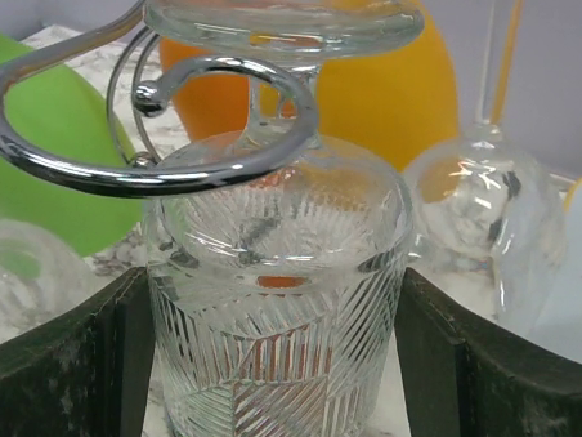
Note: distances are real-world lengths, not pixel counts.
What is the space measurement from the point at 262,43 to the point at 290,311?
0.190 feet

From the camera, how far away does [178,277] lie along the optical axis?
11.5 cm

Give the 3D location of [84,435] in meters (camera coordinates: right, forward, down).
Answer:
(-0.037, 0.091, 0.039)

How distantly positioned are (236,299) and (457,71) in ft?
1.665

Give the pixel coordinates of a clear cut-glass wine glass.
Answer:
(278,289)

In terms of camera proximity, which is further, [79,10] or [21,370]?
[79,10]

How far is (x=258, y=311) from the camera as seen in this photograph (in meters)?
0.113

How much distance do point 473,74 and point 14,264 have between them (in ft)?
1.629

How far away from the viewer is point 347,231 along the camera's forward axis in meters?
0.118

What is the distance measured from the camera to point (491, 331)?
0.093 meters

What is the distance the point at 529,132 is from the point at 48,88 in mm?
490

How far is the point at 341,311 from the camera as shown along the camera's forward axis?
118 mm

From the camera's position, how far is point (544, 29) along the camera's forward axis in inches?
18.46

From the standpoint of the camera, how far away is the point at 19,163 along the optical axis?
6.7 cm

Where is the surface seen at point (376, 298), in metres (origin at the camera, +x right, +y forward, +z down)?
(0.021, 0.124, 0.020)

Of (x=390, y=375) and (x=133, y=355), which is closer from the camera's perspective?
(x=133, y=355)

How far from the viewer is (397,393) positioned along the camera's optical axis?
0.387 metres

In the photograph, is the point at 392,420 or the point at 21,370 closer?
the point at 21,370
